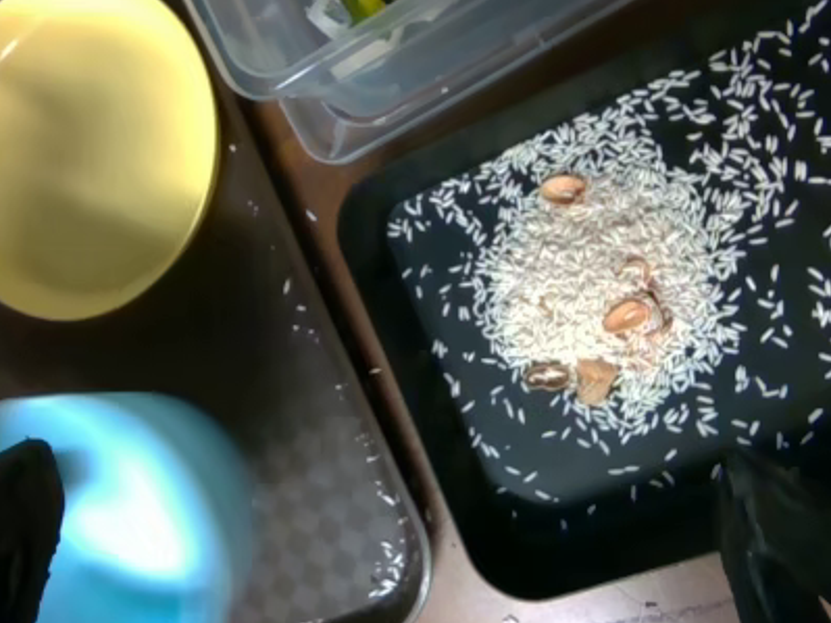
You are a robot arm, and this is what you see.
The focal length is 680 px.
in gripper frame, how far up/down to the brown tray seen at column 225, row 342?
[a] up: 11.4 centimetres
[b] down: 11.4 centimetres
b
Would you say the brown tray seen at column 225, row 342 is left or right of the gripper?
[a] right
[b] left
b
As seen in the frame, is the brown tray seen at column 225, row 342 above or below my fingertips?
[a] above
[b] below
a
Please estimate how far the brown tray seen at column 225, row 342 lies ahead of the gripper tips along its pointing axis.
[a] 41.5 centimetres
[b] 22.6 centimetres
b
